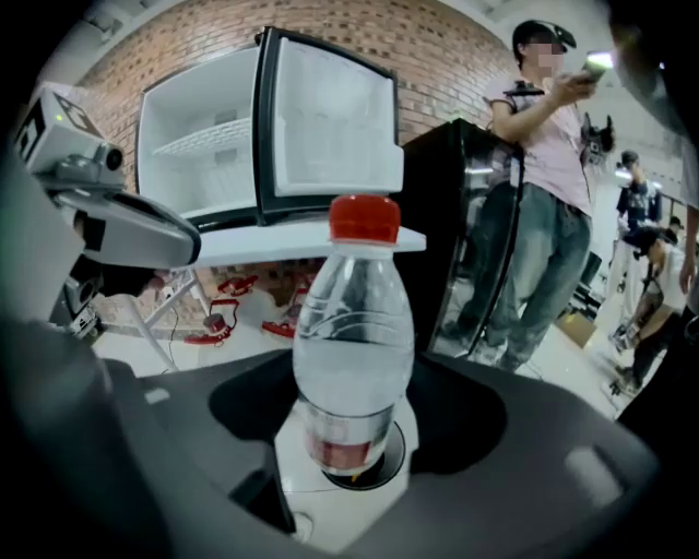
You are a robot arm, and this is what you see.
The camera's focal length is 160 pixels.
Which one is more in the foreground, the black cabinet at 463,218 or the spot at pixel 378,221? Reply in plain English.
The spot at pixel 378,221 is closer.
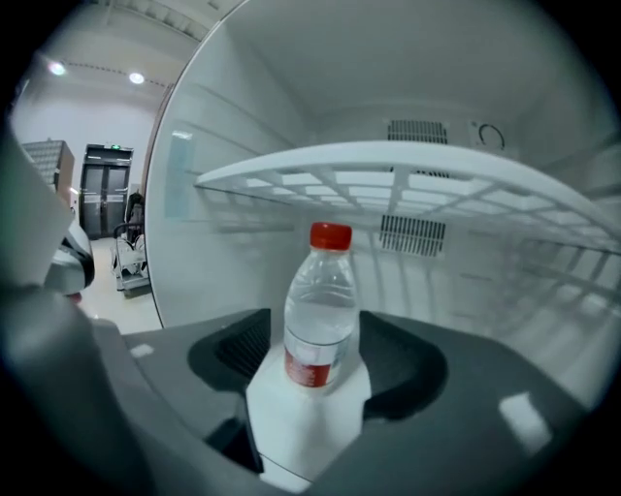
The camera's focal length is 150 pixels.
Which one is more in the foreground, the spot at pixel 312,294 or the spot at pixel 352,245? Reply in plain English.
The spot at pixel 312,294 is closer.
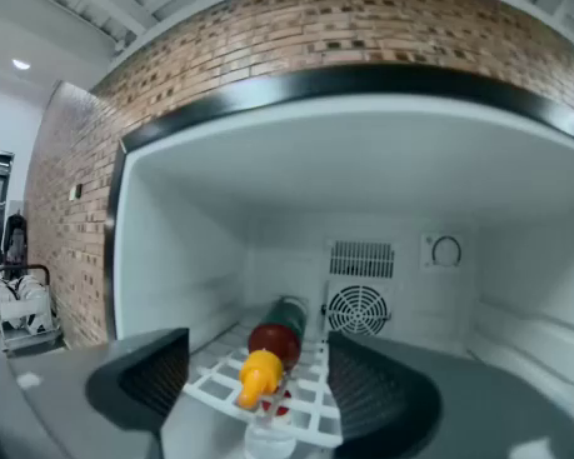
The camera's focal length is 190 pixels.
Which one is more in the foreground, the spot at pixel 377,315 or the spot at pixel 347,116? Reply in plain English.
The spot at pixel 347,116 is closer.
